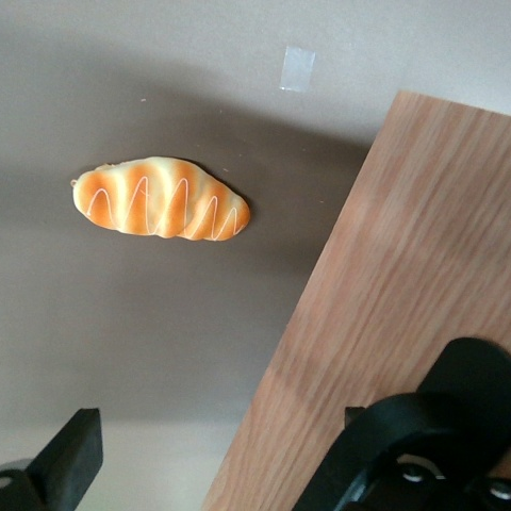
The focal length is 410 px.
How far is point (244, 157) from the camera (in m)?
0.341
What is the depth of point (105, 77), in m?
0.285
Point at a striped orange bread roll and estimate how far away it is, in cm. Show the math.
Location: (164, 197)
Endpoints: (73, 190), (246, 203)
Apparent span = √((246 - 73)² + (203 - 190)²) = 173 px
True span ≈ 13.2 cm
Distance from the camera = focal length · true span / apparent span = 410 · 13.2 / 173 = 31.3 cm
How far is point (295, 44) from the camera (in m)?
0.310
